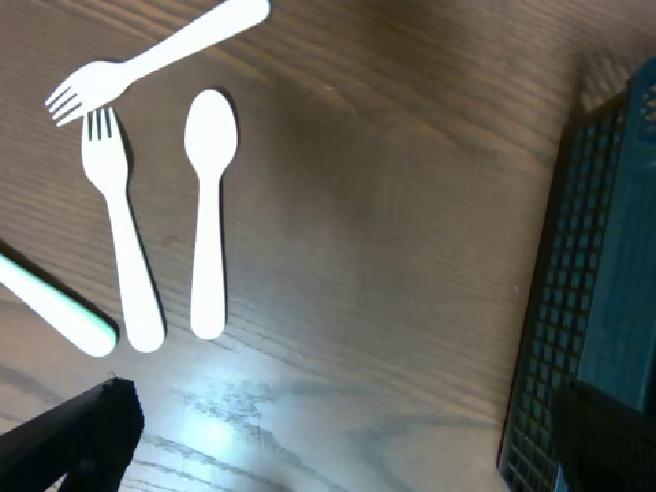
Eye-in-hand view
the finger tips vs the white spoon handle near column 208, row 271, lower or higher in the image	lower
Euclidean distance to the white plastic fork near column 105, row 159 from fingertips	26.1 cm
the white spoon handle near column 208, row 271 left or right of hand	left
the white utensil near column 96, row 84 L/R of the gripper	left
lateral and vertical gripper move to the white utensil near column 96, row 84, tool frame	15.9 cm to the left / 4.1 cm up
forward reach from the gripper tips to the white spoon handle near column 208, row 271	18.9 cm
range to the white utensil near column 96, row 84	28.7 cm
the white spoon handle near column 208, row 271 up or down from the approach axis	down
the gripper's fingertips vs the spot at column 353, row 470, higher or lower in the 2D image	higher
